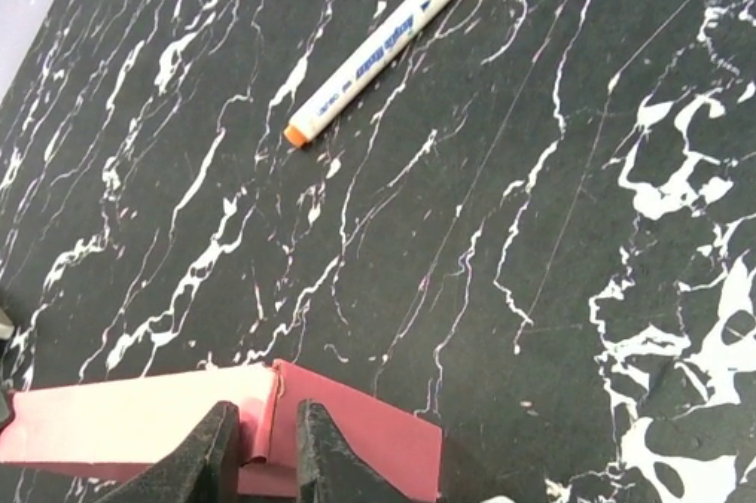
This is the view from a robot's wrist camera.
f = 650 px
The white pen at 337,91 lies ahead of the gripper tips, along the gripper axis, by 0.179 meters.
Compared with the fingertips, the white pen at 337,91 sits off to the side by 0.026 meters right.
